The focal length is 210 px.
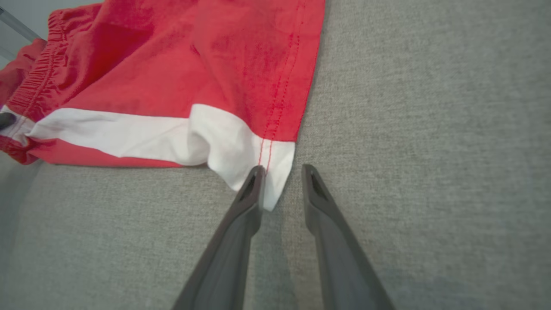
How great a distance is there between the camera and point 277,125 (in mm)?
104

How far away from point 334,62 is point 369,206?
0.075 meters

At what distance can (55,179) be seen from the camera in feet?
0.556

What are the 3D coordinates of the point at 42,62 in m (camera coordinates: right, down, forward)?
(-0.221, -0.087, 0.189)

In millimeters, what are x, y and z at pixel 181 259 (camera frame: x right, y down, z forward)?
(-45, 51, 101)

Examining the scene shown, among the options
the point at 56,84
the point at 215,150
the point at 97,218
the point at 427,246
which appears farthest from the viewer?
the point at 56,84

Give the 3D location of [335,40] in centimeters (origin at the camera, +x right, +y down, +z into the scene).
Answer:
(3.4, -6.4, 11.9)

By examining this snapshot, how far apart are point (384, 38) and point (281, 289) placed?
127 mm

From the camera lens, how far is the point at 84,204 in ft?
0.466

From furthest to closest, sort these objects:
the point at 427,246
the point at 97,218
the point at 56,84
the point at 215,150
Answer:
the point at 56,84
the point at 97,218
the point at 215,150
the point at 427,246

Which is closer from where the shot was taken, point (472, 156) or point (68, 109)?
point (472, 156)

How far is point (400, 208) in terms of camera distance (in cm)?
7.7

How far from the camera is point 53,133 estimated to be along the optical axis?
0.556ft

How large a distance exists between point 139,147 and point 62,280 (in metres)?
0.103

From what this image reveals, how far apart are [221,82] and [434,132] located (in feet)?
0.318

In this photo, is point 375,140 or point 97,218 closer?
point 375,140

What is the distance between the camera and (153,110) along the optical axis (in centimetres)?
13.9

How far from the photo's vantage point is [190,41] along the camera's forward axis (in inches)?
6.01

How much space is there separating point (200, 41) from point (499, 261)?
0.155 metres

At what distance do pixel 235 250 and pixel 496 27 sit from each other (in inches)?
5.65

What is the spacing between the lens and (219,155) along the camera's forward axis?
9.4 centimetres

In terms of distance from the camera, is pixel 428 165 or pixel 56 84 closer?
pixel 428 165

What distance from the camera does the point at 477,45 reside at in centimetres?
9.0
